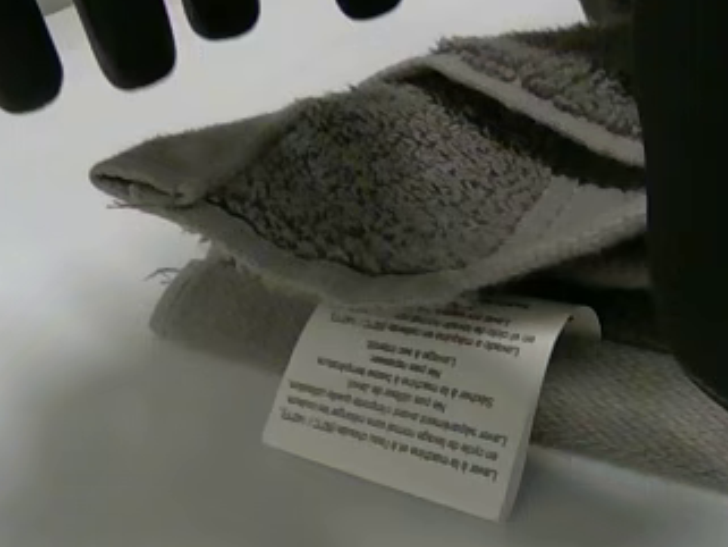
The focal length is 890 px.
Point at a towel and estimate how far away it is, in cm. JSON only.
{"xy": [461, 139], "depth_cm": 16.3}
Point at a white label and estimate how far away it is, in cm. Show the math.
Position in the image: (411, 400)
Endpoints: (396, 487), (457, 306)
Span in the image = √((457 - 396)² + (487 - 306)²) = 191 px
Physical span ≈ 2.9 cm
Depth = focal length × physical span / span in the image = 890 × 2.9 / 191 = 13.5 cm
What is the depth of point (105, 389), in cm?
18.5
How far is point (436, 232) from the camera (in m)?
0.151
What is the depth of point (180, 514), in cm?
14.6
